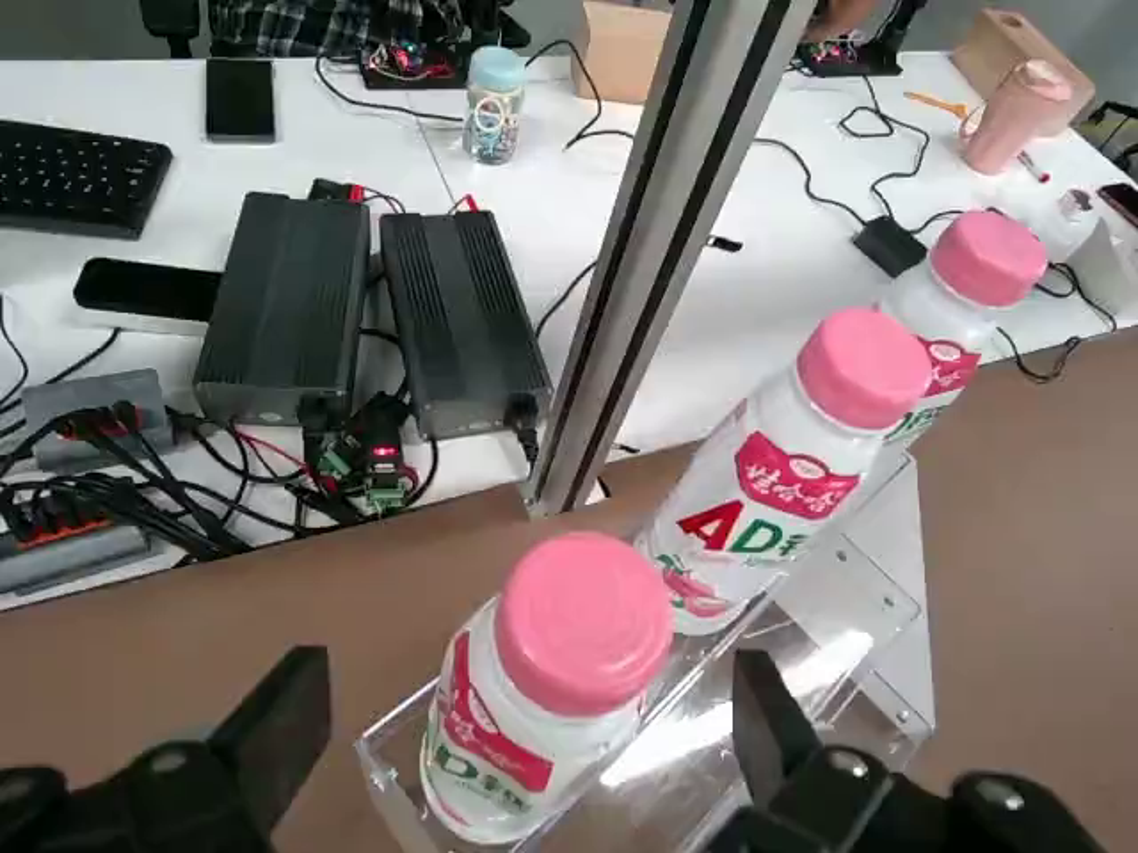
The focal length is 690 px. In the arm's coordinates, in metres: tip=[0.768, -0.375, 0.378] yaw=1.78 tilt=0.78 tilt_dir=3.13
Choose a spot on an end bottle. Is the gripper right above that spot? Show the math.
End bottle: pixel (553, 692)
Going straight down, the gripper lands at: (535, 659)
Error right in the picture ≈ 0.003 m
Error up in the picture ≈ -0.008 m
Picture right, in the arm's axes = (cos(yaw), sin(yaw)) = (cos(1.78), sin(1.78)) = (-0.208, 0.978)
Picture up, in the arm's axes = (-sin(yaw), cos(yaw)) = (-0.978, -0.208)
Move = error right · picture right + error up · picture up = 0.003 · (-0.208, 0.978) + (-0.008) · (-0.978, -0.208) = (0.007, 0.005) m
Goal = tip + move = (0.768, -0.375) + (0.007, 0.005) = (0.775, -0.370) m
Distance to move = √(0.007² + 0.005²) = 0.009 m
Lined up (within 0.02 m)? 0.009 < 0.02, so yes
